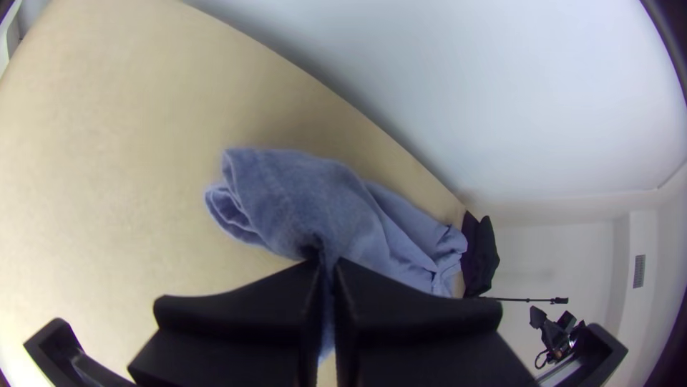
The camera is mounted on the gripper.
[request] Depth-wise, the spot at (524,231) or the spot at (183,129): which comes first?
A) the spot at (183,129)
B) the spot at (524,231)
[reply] A
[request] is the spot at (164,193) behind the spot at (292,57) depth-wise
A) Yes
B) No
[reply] B
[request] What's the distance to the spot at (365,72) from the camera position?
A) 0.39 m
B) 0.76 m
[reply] A
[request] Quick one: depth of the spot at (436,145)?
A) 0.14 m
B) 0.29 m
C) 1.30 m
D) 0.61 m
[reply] D
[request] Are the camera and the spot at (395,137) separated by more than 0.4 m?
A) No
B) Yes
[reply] B
